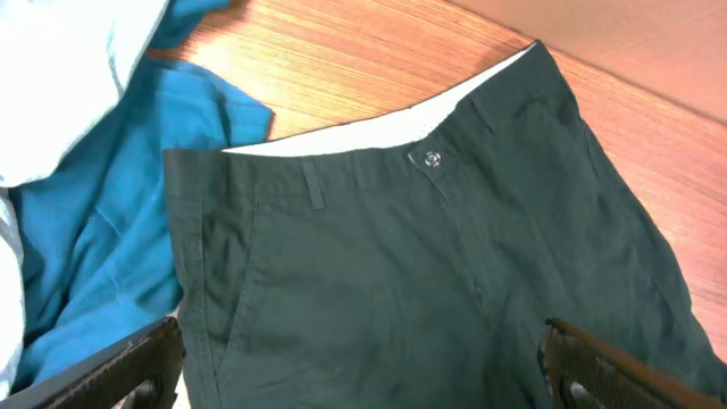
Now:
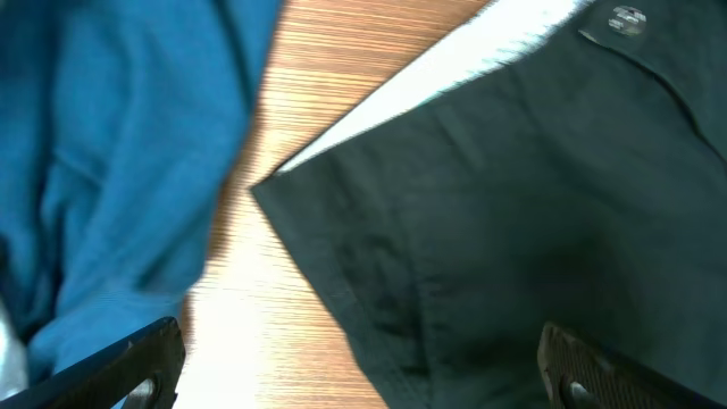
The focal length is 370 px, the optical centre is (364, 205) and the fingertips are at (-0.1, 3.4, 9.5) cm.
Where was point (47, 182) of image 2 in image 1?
[85, 226]
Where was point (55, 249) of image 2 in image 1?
[72, 275]
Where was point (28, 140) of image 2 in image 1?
[84, 197]
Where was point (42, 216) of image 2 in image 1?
[74, 249]
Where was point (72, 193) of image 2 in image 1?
[97, 236]
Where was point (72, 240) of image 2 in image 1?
[85, 270]
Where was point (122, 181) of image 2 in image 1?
[137, 233]
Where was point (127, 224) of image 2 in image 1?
[136, 260]
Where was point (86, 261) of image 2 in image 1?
[97, 284]
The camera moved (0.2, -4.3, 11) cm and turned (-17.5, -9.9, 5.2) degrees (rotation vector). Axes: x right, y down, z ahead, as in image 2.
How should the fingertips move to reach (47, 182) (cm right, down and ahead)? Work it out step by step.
Same point in image 1: (85, 226)
Lens distortion: small
With the camera's turn undone = (85, 226) rotated by (17.5, 9.9, -5.2) degrees = (168, 136)
Disparity in x = 168 - 47 = 121 px
Pixels from centre = 168 - 364 = -196 px
Depth = (focal length * move right - pixels from centre * move ahead) / disparity = (370 * 0.2 - (-196) * 11) / 121 = (74 - (-2156)) / 121 = 2230 / 121 = 18.4 cm
Right of the camera ≈ -16.0 cm
Down from the camera ≈ -1.2 cm
From the fingertips = (right, down, depth) - fingertips = (-16.0, -1.2, 18.4) - (-0.1, 3.4, 9.5) = (-15.9, -4.6, 8.9) cm
Between the fingers? no
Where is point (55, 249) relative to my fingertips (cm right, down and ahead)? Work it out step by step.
Same point in image 1: (72, 275)
Lens distortion: small
With the camera's turn undone = (72, 275) rotated by (17.5, 9.9, -5.2) degrees = (170, 180)
Disparity in x = 170 - 55 = 115 px
Pixels from centre = 170 - 364 = -194 px
Depth = (focal length * move right - pixels from centre * move ahead) / disparity = (370 * 0.2 - (-194) * 11) / 115 = (74 - (-2134)) / 115 = 2208 / 115 = 19.2 cm
Right of the camera ≈ -16.3 cm
Down from the camera ≈ 2.3 cm
From the fingertips = (right, down, depth) - fingertips = (-16.3, 2.3, 19.2) - (-0.1, 3.4, 9.5) = (-16.2, -1.1, 9.7) cm
Between the fingers? no
